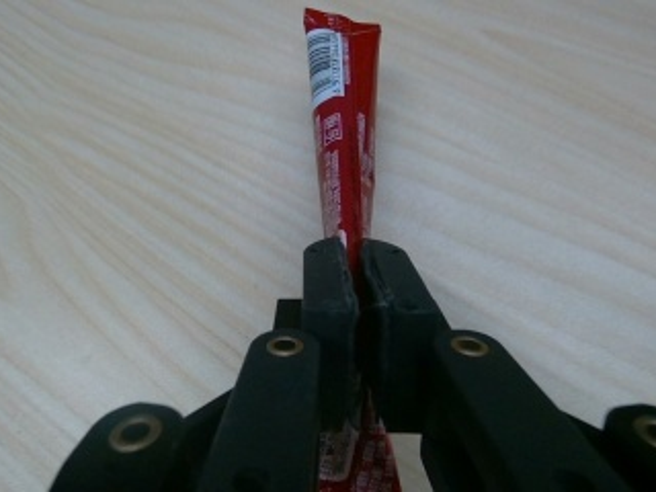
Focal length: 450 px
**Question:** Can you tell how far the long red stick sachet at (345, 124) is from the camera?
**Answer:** Maybe 4.3 inches.

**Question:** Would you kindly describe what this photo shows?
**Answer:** A black two-jawed gripper is closed around a slim, shiny packet with printing and a barcode on it. Beneath them is a pale surface with a wood-grain pattern, and nothing else is on it in view.

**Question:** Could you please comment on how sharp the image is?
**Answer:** The image is a little soft, so the small printed text is hard to read.

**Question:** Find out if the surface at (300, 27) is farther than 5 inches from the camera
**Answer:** Yes

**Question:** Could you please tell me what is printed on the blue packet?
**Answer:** The packet is actually red rather than blue, and it has a barcode and pale printed text on it.

